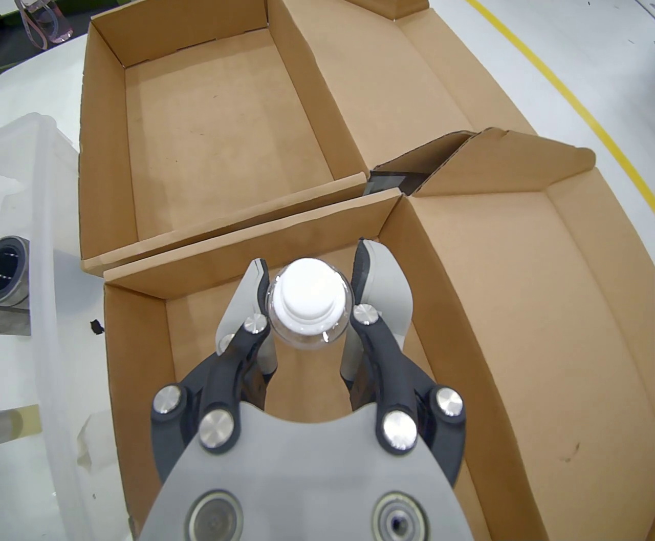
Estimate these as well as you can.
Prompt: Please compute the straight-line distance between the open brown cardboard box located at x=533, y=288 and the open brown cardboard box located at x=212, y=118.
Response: 35.6cm

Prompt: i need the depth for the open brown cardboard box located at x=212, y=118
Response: 27.7cm

